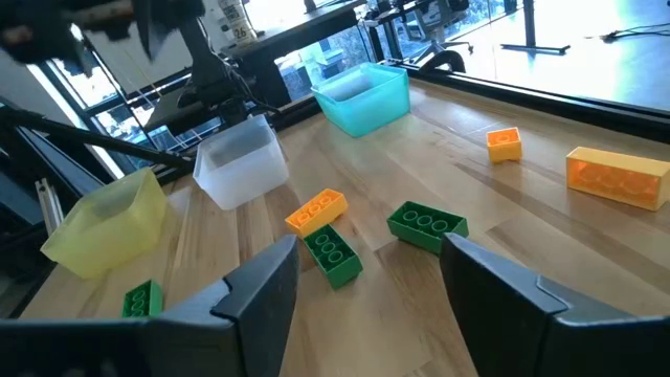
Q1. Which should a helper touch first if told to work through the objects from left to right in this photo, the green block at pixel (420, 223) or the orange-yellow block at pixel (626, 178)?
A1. The green block.

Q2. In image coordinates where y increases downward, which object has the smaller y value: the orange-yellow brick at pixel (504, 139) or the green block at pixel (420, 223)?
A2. The orange-yellow brick.

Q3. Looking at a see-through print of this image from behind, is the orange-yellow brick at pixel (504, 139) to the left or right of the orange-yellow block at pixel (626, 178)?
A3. Right.

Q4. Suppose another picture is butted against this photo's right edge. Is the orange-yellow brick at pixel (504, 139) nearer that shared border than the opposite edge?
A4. Yes.

